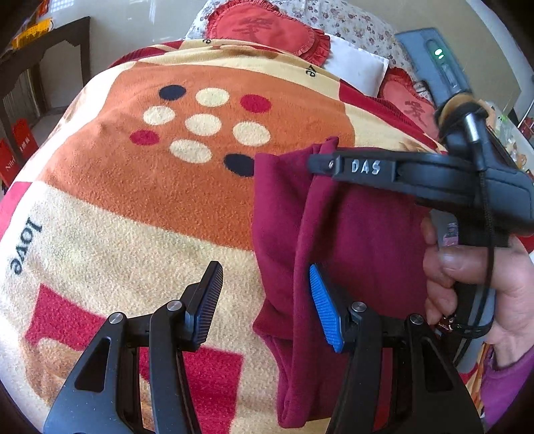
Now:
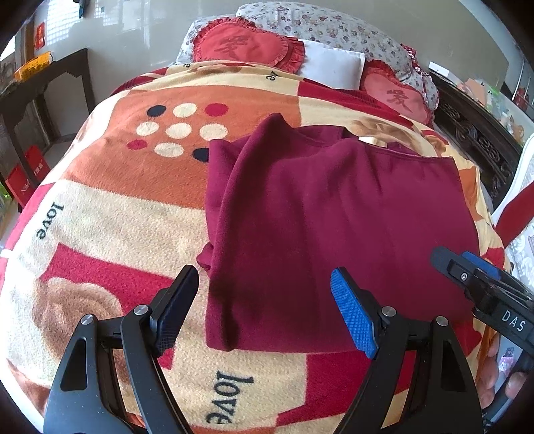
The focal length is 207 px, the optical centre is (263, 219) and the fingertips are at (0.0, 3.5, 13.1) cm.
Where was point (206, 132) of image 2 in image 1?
[241, 131]
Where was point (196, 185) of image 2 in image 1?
[234, 212]
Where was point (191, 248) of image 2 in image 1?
[239, 307]
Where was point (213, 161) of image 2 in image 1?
[261, 183]
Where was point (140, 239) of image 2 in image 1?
[162, 292]
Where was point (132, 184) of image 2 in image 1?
[141, 201]
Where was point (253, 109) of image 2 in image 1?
[303, 112]
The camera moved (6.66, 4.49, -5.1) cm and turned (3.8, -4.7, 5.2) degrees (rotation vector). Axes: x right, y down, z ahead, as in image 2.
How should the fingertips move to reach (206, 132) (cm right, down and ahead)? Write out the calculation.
Same point in image 1: (241, 131)
Lens distortion: too large to triangulate
Depth ≈ 26.0 cm
Right of the camera ≈ -8.0 cm
Down from the camera ≈ -12.1 cm
From the fingertips = (right, down, depth) − fingertips = (-8.0, -12.1, 26.0) − (0.0, 3.5, 13.1) = (-8.0, -15.6, 12.9) cm
If I closed now, would that point be between the fingertips? no
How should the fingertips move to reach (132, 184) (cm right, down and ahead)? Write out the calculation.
Same point in image 1: (141, 201)
Lens distortion: too large to triangulate
Depth ≈ 20.4 cm
Right of the camera ≈ -15.4 cm
Down from the camera ≈ -4.1 cm
From the fingertips = (right, down, depth) − fingertips = (-15.4, -4.1, 20.4) − (0.0, 3.5, 13.1) = (-15.4, -7.6, 7.3) cm
If I closed now, would that point be between the fingertips? no
